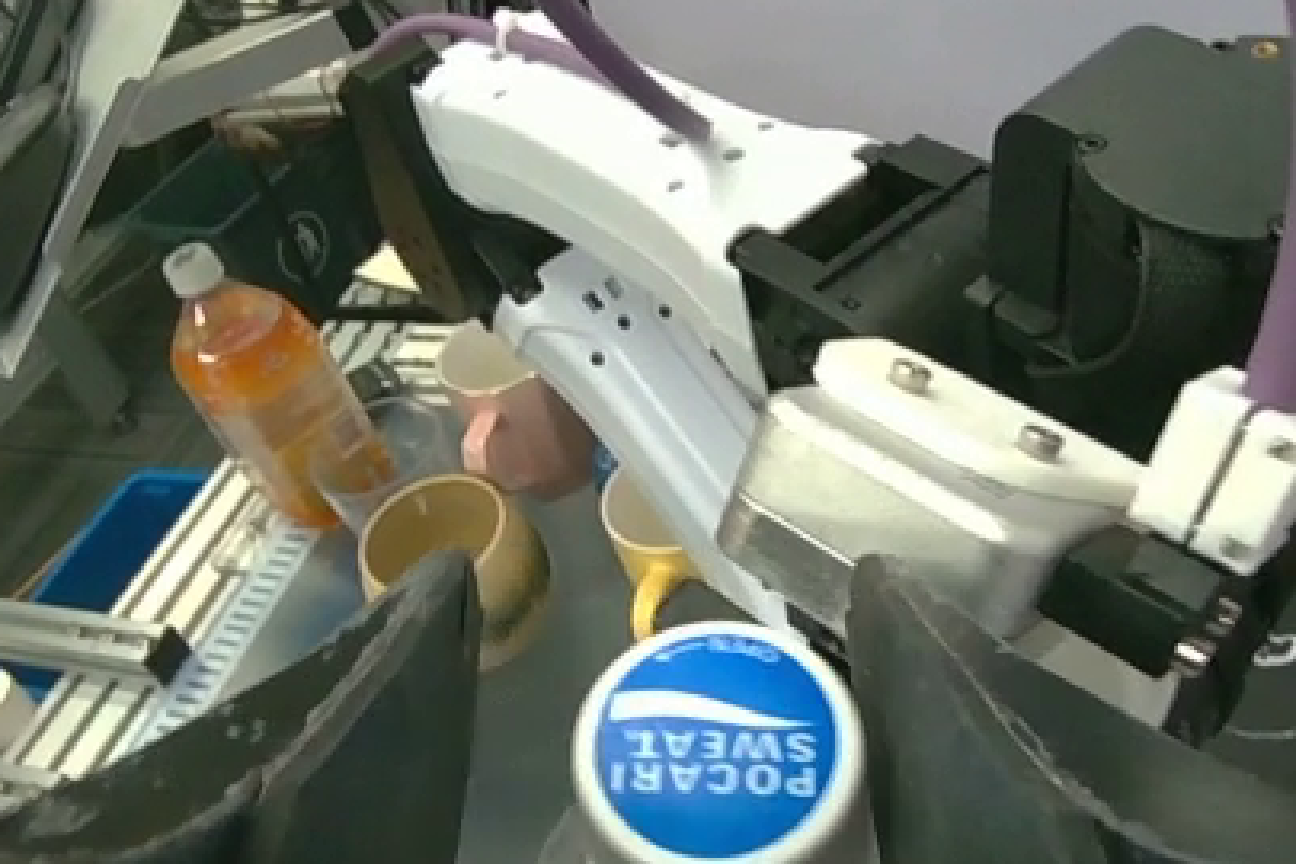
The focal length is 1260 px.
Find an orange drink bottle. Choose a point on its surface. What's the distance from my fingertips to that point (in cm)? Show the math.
Where the fingertips would meet: pixel (653, 574), depth ≈ 14.9 cm
Orange drink bottle: pixel (267, 392), depth ≈ 76.5 cm
Forward = object depth - fingertip depth = 76.5 - 14.9 = 61.6 cm
Right of the fingertips ≈ -24.3 cm
Down from the fingertips ≈ -3.1 cm
Straight-line distance = √(forward² + right² + down²) = √(61.6² + (-24.3)² + (-3.1)²) = 66.3 cm
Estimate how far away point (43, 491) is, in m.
2.287
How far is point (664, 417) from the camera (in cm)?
48.4
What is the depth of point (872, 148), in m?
0.329
